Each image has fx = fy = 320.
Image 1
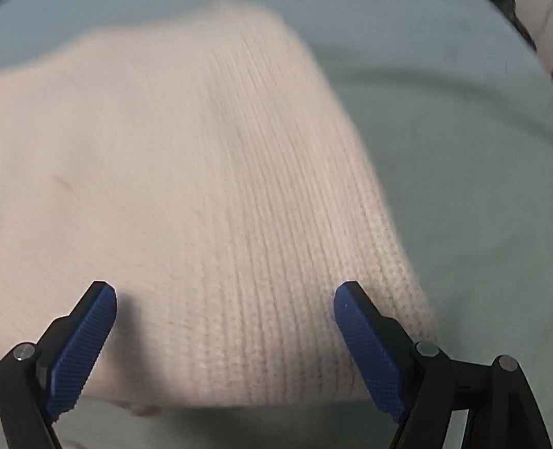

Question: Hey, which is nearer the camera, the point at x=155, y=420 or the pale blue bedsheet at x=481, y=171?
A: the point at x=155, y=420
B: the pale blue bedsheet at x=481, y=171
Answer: A

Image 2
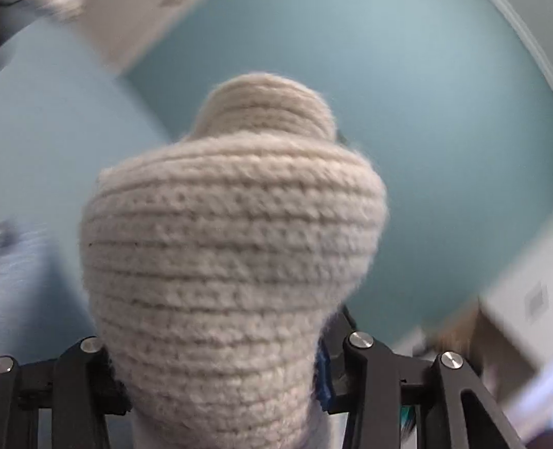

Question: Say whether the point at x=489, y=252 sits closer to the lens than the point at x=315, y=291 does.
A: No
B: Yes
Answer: A

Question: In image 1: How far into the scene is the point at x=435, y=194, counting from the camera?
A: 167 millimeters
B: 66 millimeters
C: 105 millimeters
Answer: A

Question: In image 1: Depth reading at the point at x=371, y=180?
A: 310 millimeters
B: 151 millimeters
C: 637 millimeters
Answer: B

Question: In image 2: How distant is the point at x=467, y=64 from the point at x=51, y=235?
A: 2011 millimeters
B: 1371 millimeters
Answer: A

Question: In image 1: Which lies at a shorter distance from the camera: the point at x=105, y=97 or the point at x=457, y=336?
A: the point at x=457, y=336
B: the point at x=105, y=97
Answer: A

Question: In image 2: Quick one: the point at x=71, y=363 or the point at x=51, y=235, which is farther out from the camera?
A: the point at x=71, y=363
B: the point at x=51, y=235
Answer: B

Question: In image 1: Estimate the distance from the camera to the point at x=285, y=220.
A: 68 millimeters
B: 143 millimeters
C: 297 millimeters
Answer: B

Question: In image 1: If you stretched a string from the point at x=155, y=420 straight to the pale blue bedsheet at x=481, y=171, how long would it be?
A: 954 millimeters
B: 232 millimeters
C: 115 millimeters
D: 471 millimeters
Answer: B

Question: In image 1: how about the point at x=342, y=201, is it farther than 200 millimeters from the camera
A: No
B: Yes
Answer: A

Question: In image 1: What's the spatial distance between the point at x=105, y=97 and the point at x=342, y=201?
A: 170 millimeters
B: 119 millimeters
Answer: A

